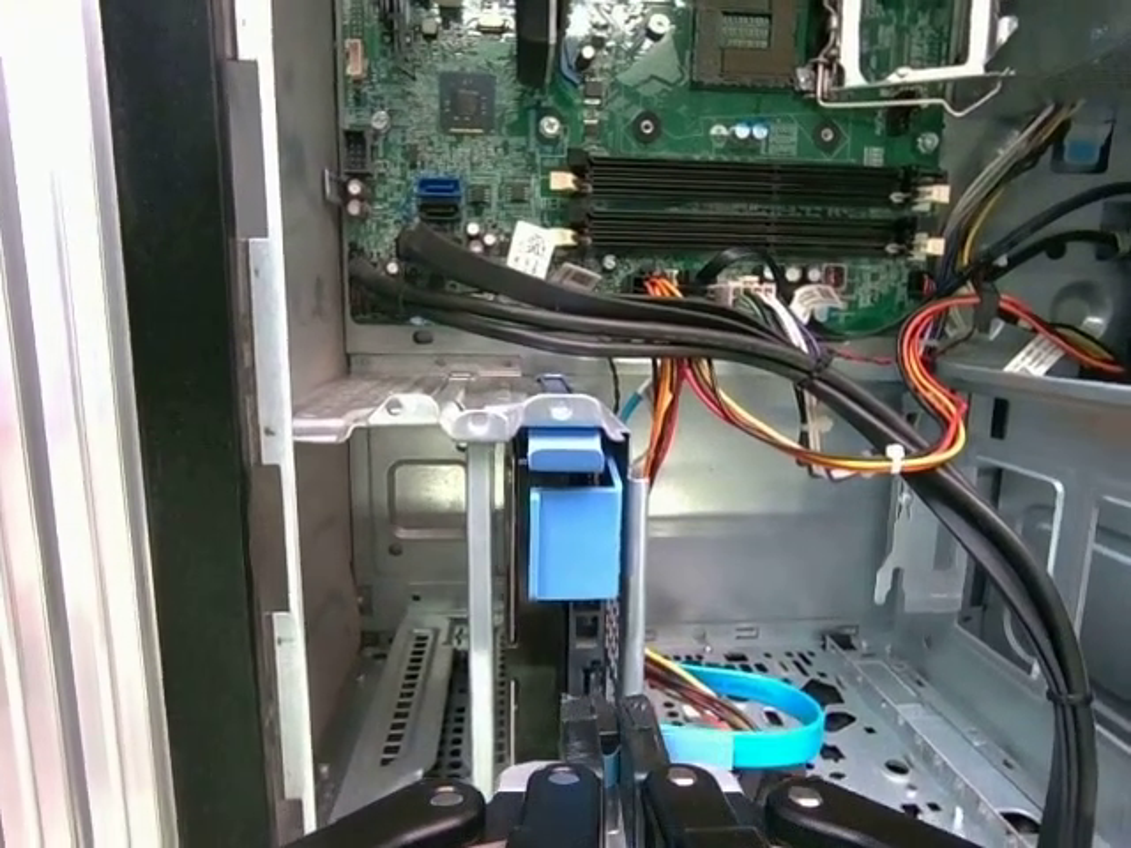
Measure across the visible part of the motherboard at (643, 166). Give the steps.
Real size ≈ 24.1 cm
Edges: (343, 166), (937, 166)
Apparent size = 937 - 343 = 594 px
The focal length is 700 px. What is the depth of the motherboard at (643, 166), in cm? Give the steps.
Depth = focal length * real size / apparent size = 700 * 24.1 / 594 = 28.4 cm
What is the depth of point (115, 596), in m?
0.136
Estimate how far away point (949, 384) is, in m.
0.282
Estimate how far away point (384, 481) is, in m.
0.309
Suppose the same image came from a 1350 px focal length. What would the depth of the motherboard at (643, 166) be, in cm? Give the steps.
Depth = focal length * real size / apparent size = 1350 * 24.1 / 594 = 54.8 cm
